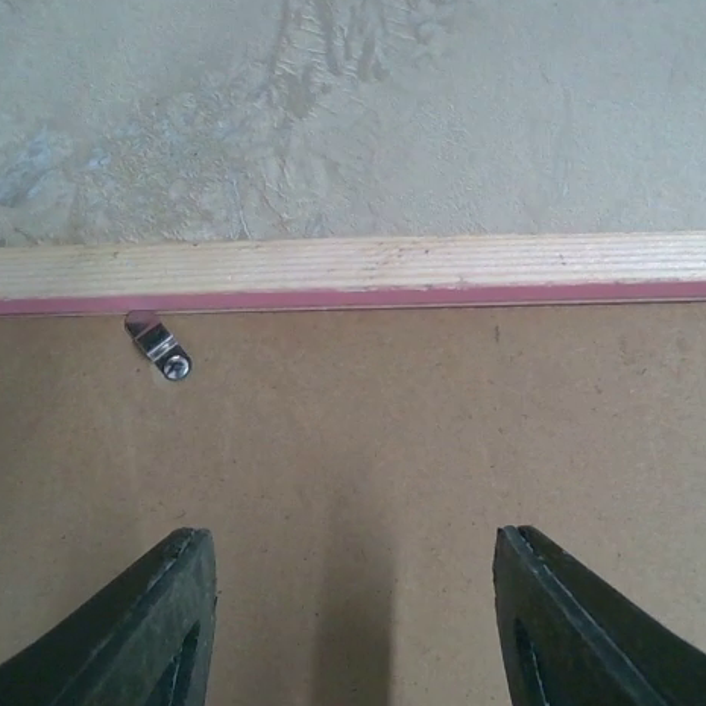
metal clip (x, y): (163, 351)
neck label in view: no
